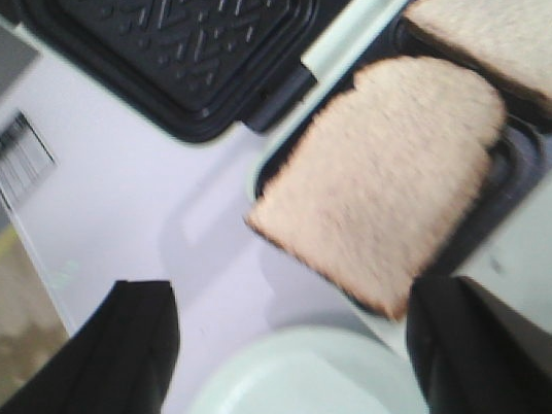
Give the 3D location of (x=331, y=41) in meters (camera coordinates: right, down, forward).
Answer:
(0.035, -0.105, 0.316)

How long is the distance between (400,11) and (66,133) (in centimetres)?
38.1

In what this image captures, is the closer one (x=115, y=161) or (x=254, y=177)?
(x=254, y=177)

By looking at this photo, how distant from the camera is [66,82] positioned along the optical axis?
0.574 metres

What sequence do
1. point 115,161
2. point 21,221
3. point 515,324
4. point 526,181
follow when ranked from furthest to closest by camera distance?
point 21,221 → point 115,161 → point 526,181 → point 515,324

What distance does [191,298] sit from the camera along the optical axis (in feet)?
1.243

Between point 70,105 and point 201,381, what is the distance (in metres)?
0.351

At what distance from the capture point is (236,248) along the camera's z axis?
1.227 feet

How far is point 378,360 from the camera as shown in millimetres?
288

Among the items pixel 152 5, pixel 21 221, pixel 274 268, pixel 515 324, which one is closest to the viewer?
pixel 515 324

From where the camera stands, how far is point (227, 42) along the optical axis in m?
0.294

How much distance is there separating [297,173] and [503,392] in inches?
7.28

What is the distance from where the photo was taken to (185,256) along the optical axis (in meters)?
0.393

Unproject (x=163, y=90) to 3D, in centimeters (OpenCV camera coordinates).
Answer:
(-6.4, -6.7, 28.6)

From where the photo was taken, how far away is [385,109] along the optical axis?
0.756 feet

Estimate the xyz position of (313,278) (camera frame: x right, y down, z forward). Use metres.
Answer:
(0.025, 0.047, 0.336)

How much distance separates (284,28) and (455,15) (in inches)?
4.02

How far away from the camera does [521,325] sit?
8.5 centimetres

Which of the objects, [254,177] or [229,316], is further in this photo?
[229,316]

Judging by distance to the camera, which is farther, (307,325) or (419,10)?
(307,325)

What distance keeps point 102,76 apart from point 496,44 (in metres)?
0.197

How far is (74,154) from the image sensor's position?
0.520 metres

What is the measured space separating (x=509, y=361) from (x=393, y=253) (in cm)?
16.2
